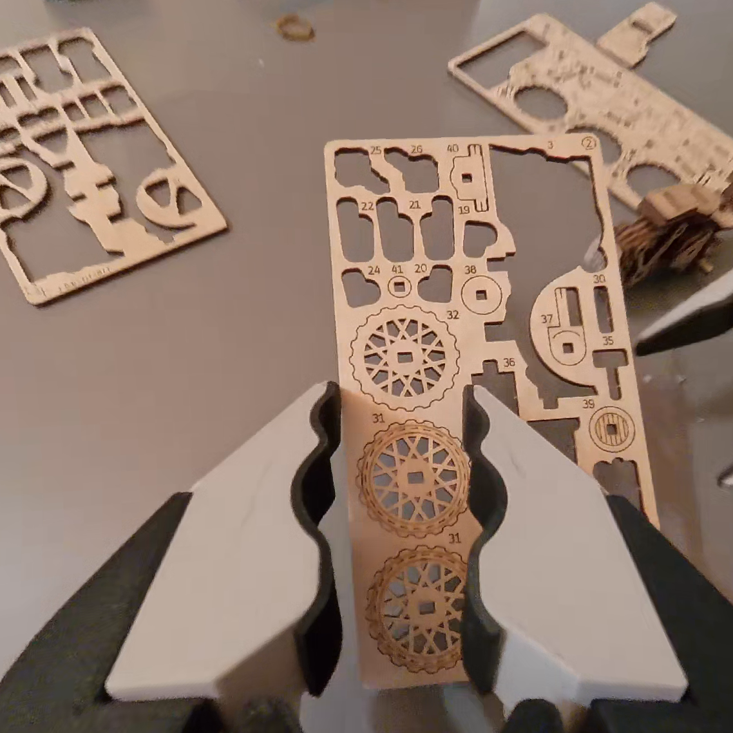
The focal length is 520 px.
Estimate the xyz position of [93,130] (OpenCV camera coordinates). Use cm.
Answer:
(-13.6, -11.5, 29.3)

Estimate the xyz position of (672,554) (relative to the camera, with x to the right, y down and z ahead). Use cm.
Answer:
(4.8, 3.0, 7.4)

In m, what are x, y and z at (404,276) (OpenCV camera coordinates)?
(0.012, -0.027, 0.166)

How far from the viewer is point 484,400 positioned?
0.122 metres

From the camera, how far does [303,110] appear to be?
0.310 m

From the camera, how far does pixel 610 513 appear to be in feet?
0.272

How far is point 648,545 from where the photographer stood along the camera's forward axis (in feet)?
0.250

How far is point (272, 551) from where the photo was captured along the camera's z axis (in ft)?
0.261

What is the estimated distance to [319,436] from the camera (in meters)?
0.109

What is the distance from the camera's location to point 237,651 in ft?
0.209

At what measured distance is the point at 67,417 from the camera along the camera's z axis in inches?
8.39

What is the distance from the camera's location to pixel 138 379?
0.729ft

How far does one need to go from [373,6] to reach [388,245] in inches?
7.69
